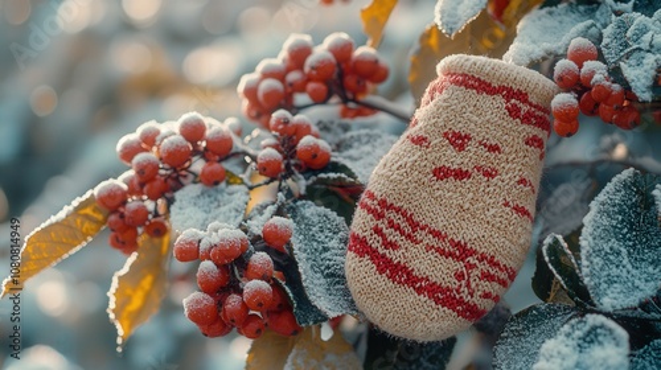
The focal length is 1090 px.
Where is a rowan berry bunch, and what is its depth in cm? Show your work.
Position in the image: (312, 77)
Edges: (238, 93), (385, 64)
Apparent span = √((385 - 238)² + (93 - 64)²) = 150 px
True span ≈ 6.1 cm
Depth = focal length · true span / apparent span = 1090 · 6.1 / 150 = 44.3 cm
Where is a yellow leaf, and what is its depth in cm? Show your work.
Position in the image: (139, 286)
Edges: (118, 349), (167, 233)
Apparent span = √((167 - 118)² + (349 - 233)²) = 126 px
True span ≈ 5.0 cm
Depth = focal length · true span / apparent span = 1090 · 5.0 / 126 = 43.3 cm
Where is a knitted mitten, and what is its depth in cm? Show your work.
Position in the image: (451, 201)
Edges: (395, 333), (509, 66)
Apparent span = √((509 - 395)² + (333 - 66)²) = 290 px
True span ≈ 9.5 cm
Depth = focal length · true span / apparent span = 1090 · 9.5 / 290 = 35.7 cm
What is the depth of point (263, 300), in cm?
35.8
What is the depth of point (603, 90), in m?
0.353
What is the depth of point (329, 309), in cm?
35.8
